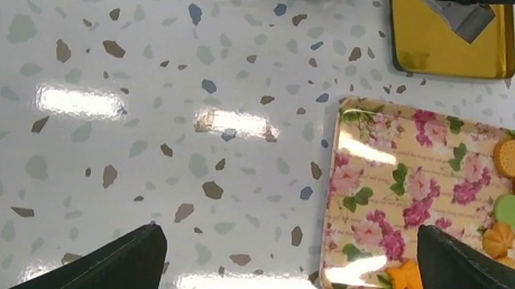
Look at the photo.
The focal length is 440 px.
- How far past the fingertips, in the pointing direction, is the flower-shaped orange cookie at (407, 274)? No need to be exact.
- 14 centimeters
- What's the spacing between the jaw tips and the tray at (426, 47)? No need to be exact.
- 43 centimeters
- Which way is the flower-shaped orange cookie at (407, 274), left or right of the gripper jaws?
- Right
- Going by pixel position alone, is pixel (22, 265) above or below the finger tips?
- Below
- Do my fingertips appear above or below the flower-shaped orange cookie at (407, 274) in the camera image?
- Above
